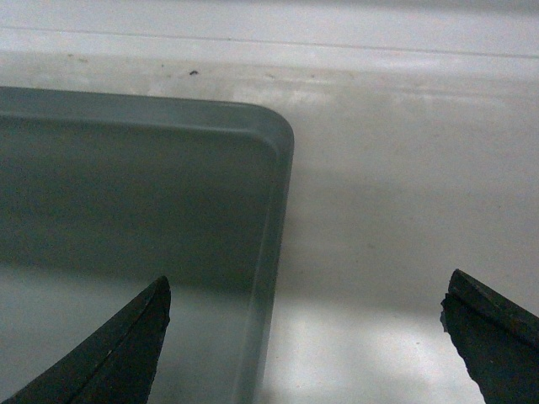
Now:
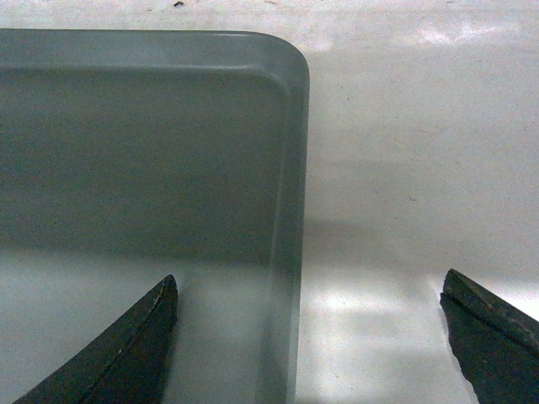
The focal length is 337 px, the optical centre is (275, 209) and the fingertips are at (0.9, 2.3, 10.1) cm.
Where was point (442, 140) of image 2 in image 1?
[400, 200]
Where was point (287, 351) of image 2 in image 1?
[258, 360]
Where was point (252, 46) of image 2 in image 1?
[250, 115]
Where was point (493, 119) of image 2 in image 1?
[443, 185]
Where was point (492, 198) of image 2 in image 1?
[435, 249]
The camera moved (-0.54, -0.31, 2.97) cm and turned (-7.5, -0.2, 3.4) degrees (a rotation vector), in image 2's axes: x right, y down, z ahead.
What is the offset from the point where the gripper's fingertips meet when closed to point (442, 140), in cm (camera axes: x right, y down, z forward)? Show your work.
Match in image 1: (400, 200)
Lens distortion: small
Without the rotation = (400, 200) rotated by (7.5, 0.2, -3.4) degrees = (401, 148)
Shift in x = 401 − 442 = -41 px
Pixels from centre = 401 − 275 = 126 px
Depth = (focal length × move right − pixels from centre × move ahead) / shift = (337 × (-0.54) − 126 × 2.97) / (-41) = (-181.98 − 374.22) / (-41) = -556.2 / (-41) = 13.6 cm
Right of the camera = (x − centre x) × depth / focal length = (442 − 275) × 13.6 / 337 = 6.7 cm
Down from the camera = (y − centre y) × depth / focal length = (140 − 209) × 13.6 / 337 = -2.8 cm
From the fingertips = (right, down, depth) − fingertips = (6.7, -2.8, 13.6) − (0.9, 2.3, 10.1) = (5.8, -5.1, 3.5) cm
Is that point where the fingertips would close? no
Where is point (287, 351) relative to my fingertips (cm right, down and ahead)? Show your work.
Match in image 1: (258, 360)
Lens distortion: small
Without the rotation = (258, 360) rotated by (7.5, 0.2, -3.4) degrees = (267, 310)
Shift in y = 310 − 351 = -41 px
Pixels from centre = 310 − 209 = 101 px
Depth = (focal length × move down − pixels from centre × move ahead) / shift = (337 × (-0.31) − 101 × 2.97) / (-41) = (-104.47 − 299.97) / (-41) = -404.44 / (-41) = 9.9 cm
Right of the camera = (x − centre x) × depth / focal length = (287 − 275) × 9.9 / 337 = 0.4 cm
Down from the camera = (y − centre y) × depth / focal length = (351 − 209) × 9.9 / 337 = 4.2 cm
From the fingertips = (right, down, depth) − fingertips = (0.4, 4.2, 9.9) − (0.9, 2.3, 10.1) = (-0.5, 1.9, -0.2) cm
Is that point where the fingertips would close? maybe
